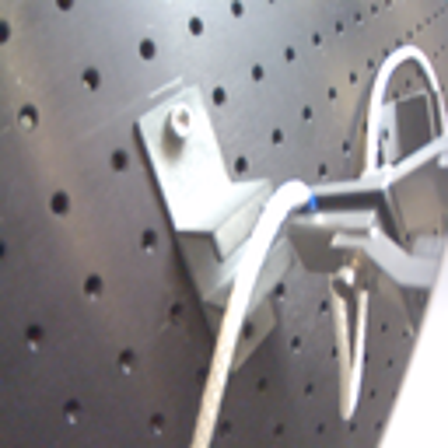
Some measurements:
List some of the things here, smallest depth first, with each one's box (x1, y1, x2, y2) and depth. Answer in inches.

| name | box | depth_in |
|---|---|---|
| silver metal bracket | [136, 88, 294, 368] | 5.1 |
| metal screw | [168, 105, 192, 140] | 5.4 |
| white cable | [364, 46, 444, 175] | 7.9 |
| silver metal bracket | [382, 91, 444, 164] | 9.0 |

